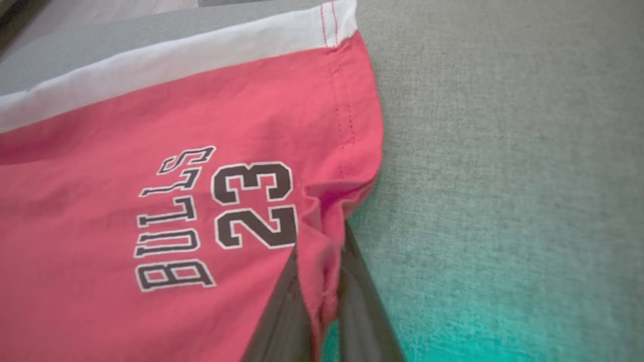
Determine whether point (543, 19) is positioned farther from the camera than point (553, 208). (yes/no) Yes
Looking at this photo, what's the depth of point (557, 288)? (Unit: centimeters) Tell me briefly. 6.9 cm from the camera.
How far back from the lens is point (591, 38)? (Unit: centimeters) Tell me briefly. Around 10.5 cm.
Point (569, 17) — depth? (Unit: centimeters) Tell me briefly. Estimated at 11.4 cm.
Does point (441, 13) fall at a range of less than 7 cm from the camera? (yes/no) No
